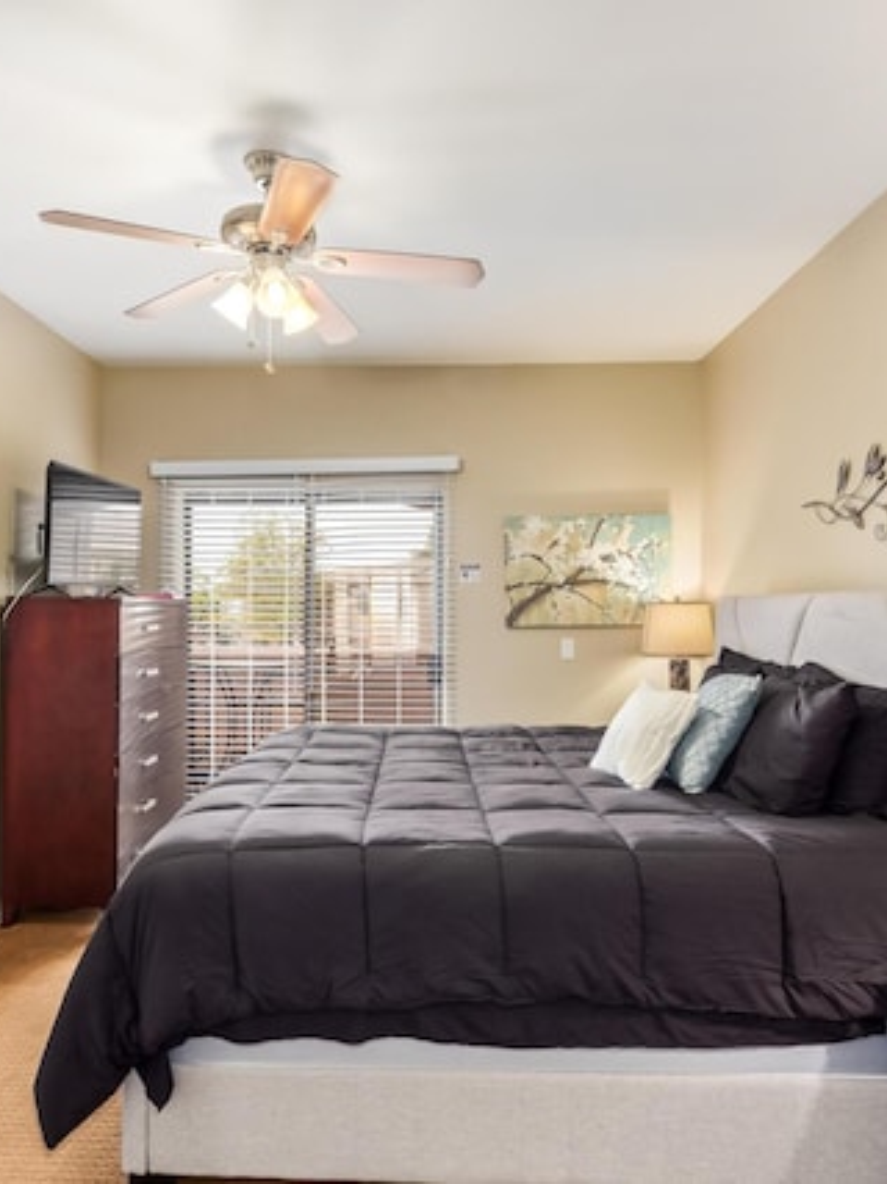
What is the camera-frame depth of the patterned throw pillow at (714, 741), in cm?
238.7
